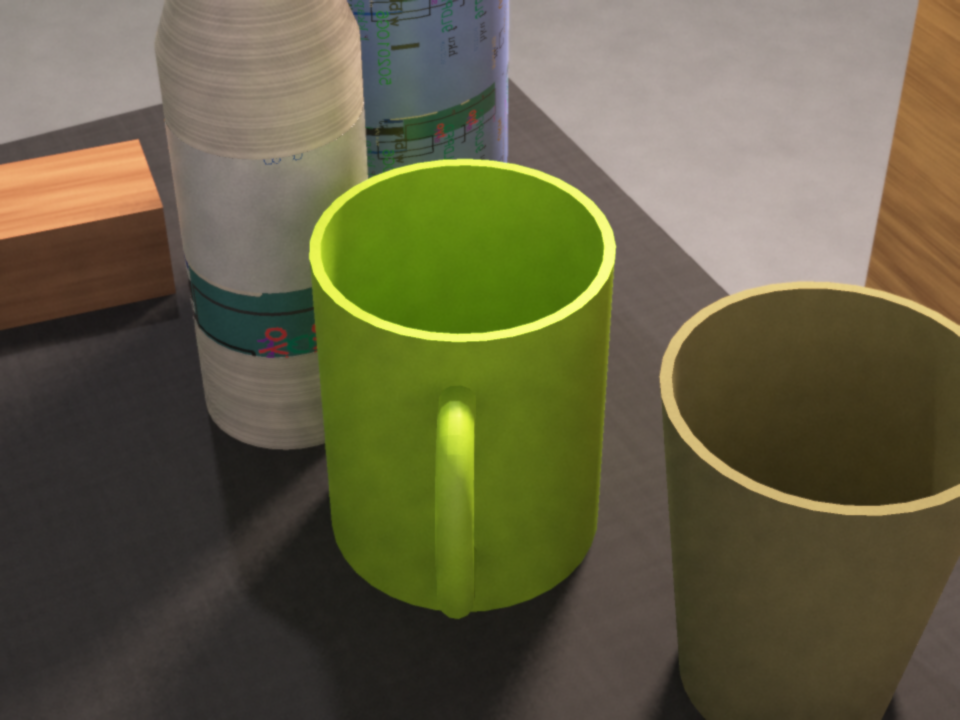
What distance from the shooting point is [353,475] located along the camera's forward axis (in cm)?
47.9

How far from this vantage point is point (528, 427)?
453 mm

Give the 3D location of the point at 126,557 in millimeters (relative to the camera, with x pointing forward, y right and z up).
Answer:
(513, -110, -61)

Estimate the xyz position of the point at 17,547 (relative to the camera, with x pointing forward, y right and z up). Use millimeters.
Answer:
(517, -145, -59)

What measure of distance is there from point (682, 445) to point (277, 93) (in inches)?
6.17

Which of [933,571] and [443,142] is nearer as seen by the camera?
[933,571]

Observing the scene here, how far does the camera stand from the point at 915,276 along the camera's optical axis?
3.265 feet

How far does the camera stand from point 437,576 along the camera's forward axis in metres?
0.437

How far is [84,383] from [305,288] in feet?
0.367

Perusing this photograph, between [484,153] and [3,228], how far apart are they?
171 millimetres

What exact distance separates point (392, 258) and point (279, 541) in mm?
96

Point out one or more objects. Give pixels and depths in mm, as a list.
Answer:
- cup (817, 433): 466 mm

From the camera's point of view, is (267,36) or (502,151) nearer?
(267,36)

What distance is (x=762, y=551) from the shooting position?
0.396m

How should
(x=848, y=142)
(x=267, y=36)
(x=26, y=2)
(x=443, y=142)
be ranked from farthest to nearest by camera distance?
(x=26, y=2) > (x=848, y=142) > (x=443, y=142) > (x=267, y=36)

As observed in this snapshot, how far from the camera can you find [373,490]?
476 mm

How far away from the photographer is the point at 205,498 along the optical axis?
533 millimetres

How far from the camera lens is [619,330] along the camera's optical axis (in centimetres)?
59.8
